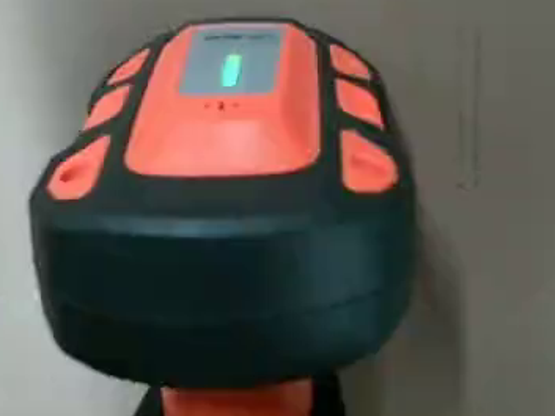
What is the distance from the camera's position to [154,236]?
0.078 meters

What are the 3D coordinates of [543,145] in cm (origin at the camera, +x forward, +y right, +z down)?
(17.8, 7.8, -1.8)

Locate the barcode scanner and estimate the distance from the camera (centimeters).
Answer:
(224,200), 8.2 centimeters

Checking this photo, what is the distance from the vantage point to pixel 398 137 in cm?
17.7

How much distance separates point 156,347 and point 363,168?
39 millimetres

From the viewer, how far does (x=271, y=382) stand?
0.085 metres

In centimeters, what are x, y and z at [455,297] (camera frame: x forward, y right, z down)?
(19.5, 5.7, 2.9)

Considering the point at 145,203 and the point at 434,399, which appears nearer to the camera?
the point at 145,203

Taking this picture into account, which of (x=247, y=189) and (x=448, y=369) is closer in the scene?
(x=247, y=189)

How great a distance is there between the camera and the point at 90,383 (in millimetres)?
216

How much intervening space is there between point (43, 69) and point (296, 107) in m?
0.112

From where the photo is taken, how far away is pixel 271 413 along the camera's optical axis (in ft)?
0.350

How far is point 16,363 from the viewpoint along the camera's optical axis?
0.216m

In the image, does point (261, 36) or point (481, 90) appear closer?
point (261, 36)

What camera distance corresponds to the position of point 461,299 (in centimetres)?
19.5

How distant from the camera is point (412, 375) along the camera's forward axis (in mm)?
205

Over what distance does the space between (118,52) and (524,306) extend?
0.148 meters

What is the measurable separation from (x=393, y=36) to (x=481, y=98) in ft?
0.102
